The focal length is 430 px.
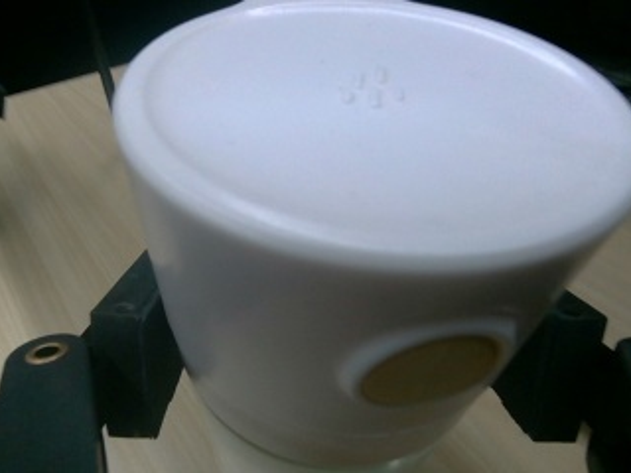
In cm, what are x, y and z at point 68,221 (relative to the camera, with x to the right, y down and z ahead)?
(-23.2, -1.4, 38.5)

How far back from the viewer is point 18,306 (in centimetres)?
31.0

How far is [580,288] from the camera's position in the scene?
0.356 m

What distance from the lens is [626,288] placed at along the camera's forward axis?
0.359 metres

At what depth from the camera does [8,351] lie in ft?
0.925

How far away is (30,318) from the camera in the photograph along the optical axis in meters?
0.303

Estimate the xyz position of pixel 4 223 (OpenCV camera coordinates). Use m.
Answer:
(-0.290, -0.012, 0.378)

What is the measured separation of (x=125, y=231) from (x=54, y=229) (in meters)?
0.067

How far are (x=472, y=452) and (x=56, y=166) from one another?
469mm

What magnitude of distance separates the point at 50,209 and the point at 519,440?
1.399ft

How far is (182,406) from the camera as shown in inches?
10.30

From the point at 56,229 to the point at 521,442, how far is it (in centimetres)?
39.8

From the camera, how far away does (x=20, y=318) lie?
302mm

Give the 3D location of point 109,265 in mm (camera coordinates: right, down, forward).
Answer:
(-173, 24, 347)

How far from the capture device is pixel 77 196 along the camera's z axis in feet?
1.356

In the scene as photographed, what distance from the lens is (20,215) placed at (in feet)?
1.269
